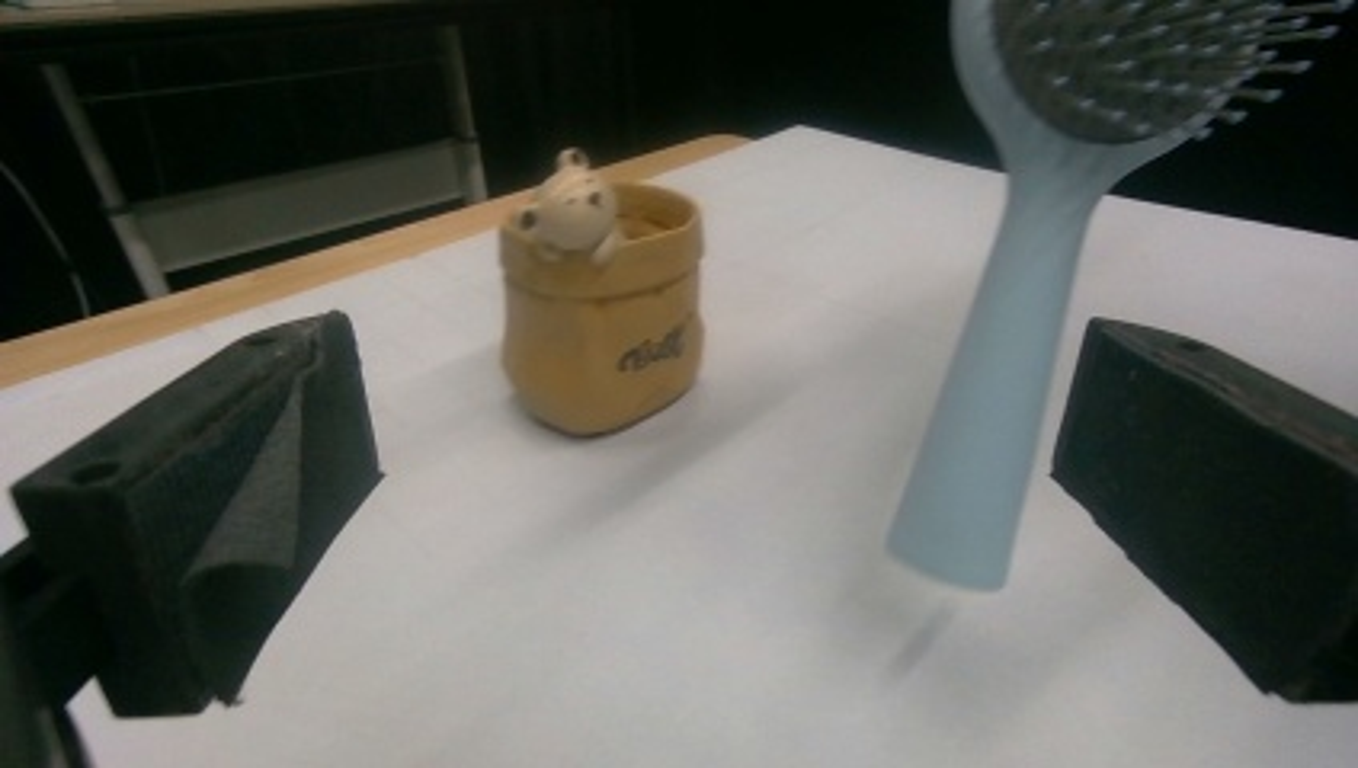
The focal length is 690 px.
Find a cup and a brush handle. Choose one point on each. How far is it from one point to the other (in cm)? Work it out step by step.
Cup: at (600, 312), depth: about 24.5 cm
Brush handle: at (1000, 356), depth: about 17.0 cm
Offset across the image: about 10.9 cm
Depth offset = 24.5 - 17.0 = 7.5 cm
Total distance = sqrt(offset across the image^2 + depth offset^2) = sqrt(10.9^2 + 7.5^2) = 13.2 cm
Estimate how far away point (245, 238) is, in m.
1.48
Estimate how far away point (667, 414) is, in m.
0.29
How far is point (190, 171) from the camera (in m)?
1.46
